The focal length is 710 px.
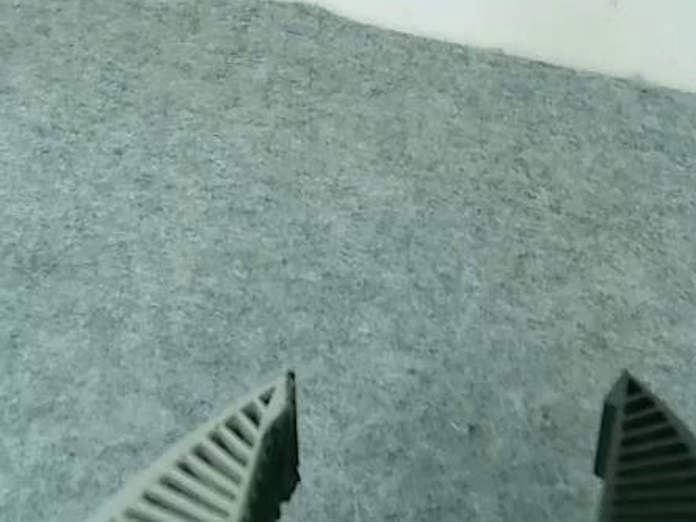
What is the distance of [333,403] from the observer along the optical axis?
0.262 meters

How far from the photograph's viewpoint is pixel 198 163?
1.054 feet

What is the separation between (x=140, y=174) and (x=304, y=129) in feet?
0.258

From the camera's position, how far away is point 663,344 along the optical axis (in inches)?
11.39

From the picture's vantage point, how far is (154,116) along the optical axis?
1.099 feet

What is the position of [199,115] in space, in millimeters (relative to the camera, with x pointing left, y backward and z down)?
(70, -338, -69)

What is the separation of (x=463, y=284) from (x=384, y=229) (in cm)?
4.2

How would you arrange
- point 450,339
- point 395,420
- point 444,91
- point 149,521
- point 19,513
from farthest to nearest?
point 444,91, point 450,339, point 395,420, point 19,513, point 149,521

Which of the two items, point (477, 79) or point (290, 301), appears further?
point (477, 79)

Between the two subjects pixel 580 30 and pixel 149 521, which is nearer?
pixel 149 521

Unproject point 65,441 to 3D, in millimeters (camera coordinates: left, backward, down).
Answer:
(96, -246, 62)

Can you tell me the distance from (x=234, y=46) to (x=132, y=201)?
11.0cm

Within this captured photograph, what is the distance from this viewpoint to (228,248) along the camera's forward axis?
11.69 inches

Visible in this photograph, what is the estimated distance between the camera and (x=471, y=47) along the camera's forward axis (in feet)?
1.268

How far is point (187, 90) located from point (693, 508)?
0.308m

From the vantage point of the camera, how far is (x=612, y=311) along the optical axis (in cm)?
29.7

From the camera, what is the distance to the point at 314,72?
1.190ft

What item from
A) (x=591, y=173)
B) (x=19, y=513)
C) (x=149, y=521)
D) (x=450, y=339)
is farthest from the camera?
(x=591, y=173)

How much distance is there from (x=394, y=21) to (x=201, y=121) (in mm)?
127

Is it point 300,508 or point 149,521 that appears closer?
point 149,521

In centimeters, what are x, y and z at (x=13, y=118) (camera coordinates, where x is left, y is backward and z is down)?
(15.0, -32.6, -6.4)

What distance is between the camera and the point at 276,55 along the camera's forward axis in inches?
14.44

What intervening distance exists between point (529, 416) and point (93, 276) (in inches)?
7.00
